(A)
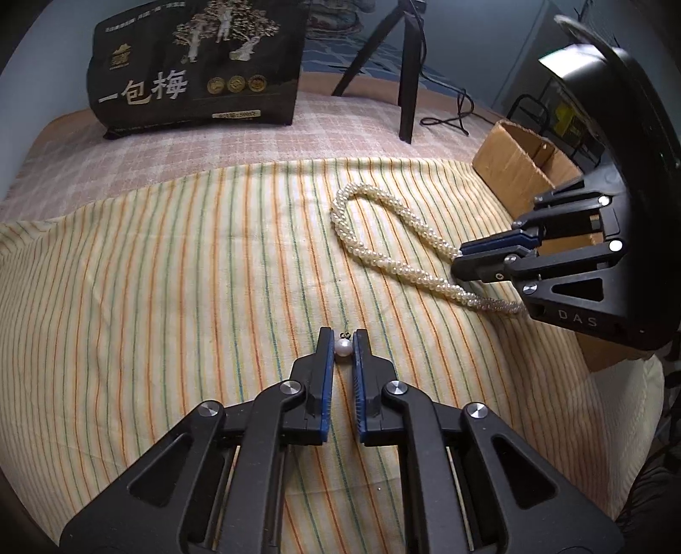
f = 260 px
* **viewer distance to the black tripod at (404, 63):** 21.0 cm
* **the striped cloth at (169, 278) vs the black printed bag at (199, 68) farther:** The black printed bag
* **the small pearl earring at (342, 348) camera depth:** 12.1 cm
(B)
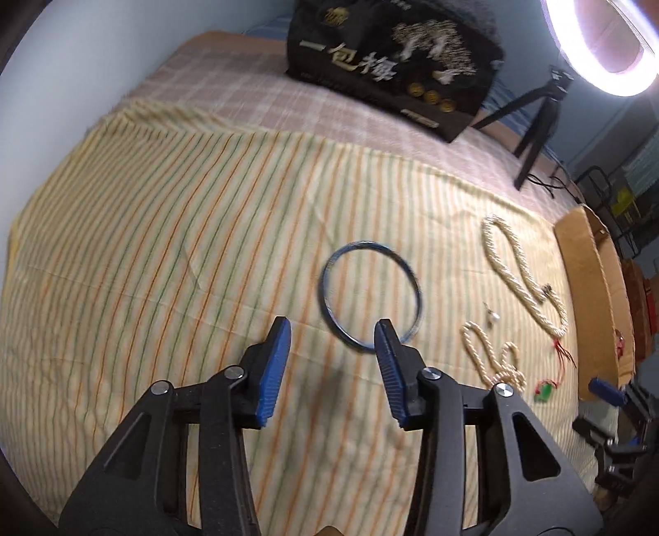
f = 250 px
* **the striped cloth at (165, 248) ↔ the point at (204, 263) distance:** 2.9 cm
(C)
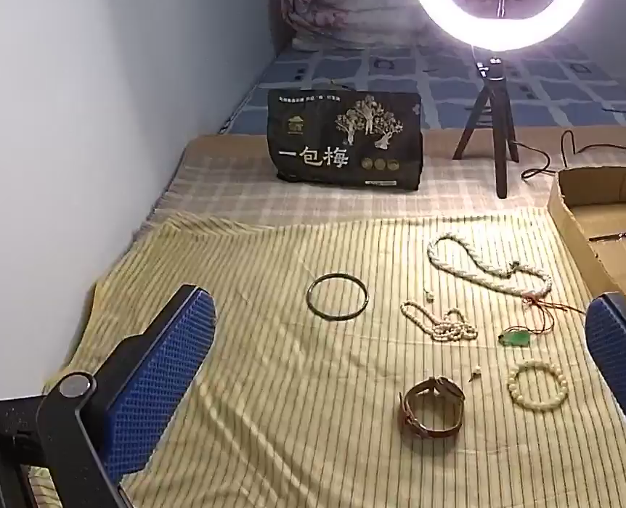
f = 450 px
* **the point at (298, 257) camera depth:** 57.4 cm
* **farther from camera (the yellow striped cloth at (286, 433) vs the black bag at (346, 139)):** The black bag
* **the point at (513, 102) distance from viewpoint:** 89.5 cm
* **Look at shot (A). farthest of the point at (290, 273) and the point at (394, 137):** The point at (394, 137)
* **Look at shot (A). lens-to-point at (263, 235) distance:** 14.7 cm
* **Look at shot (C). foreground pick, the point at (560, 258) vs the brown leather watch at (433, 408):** The brown leather watch at (433, 408)
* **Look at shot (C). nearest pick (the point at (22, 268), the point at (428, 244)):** The point at (22, 268)
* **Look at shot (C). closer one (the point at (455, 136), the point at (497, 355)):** The point at (497, 355)
